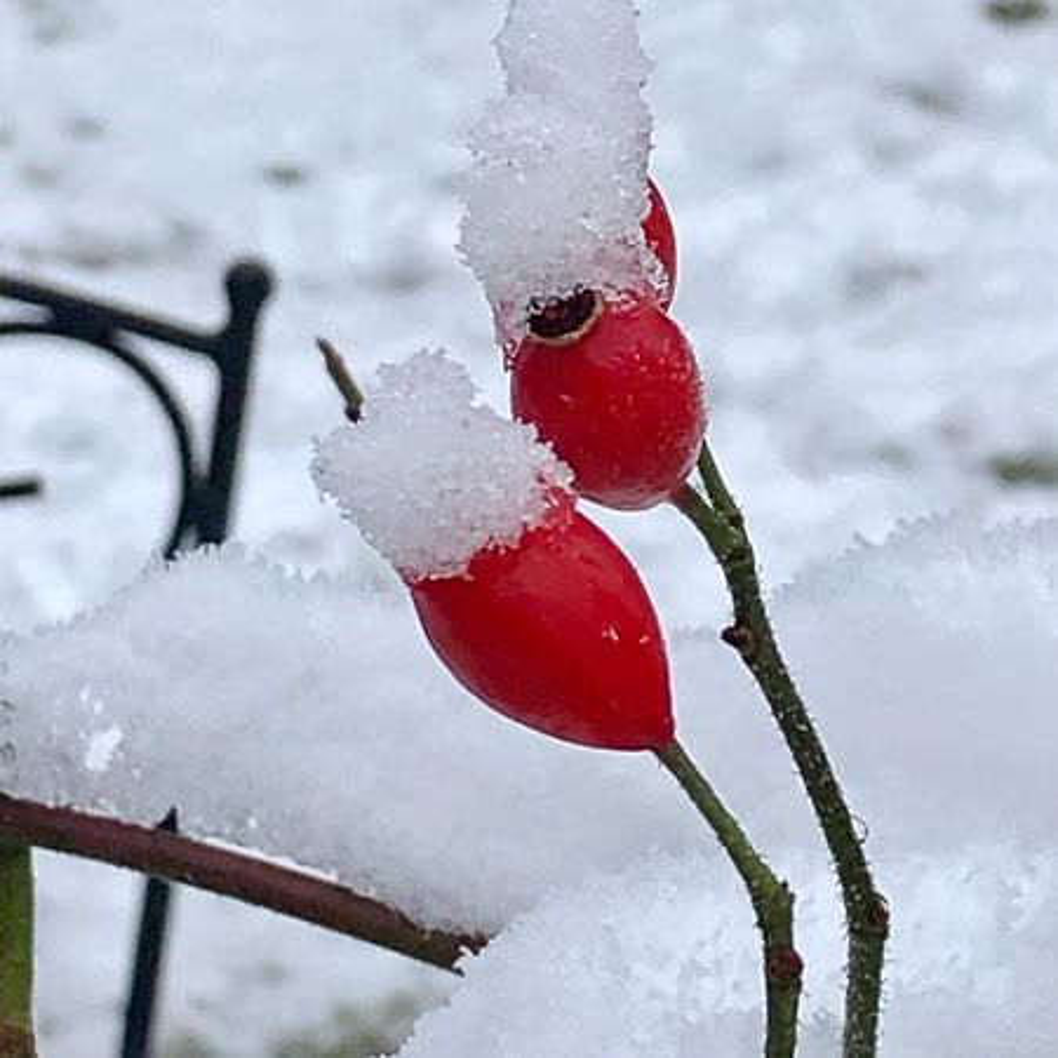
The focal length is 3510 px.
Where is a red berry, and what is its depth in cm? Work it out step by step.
Pixel: (556, 635)
Edge pixels: (466, 572), (673, 725)
Size in pixels = √((673 - 466)² + (725 - 572)²) = 257 px
True size ≈ 1.6 cm
Depth = focal length × true size / size in pixels = 3510 × 1.6 / 257 = 21.9 cm
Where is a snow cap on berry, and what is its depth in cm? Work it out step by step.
Pixel: (436, 469)
Edge pixels: (332, 431), (551, 511)
Size in pixels = √((551 - 332)² + (511 - 431)²) = 233 px
True size ≈ 1.4 cm
Depth = focal length × true size / size in pixels = 3510 × 1.4 / 233 = 21.1 cm
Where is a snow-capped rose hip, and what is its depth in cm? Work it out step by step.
Pixel: (501, 560)
Edge pixels: (351, 391), (652, 748)
Size in pixels = √((652 - 351)² + (748 - 391)²) = 467 px
True size ≈ 2.9 cm
Depth = focal length × true size / size in pixels = 3510 × 2.9 / 467 = 21.8 cm
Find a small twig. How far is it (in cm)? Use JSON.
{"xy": [342, 379], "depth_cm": 24.0}
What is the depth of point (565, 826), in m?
0.31
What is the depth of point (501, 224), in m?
0.21
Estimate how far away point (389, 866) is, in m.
0.30
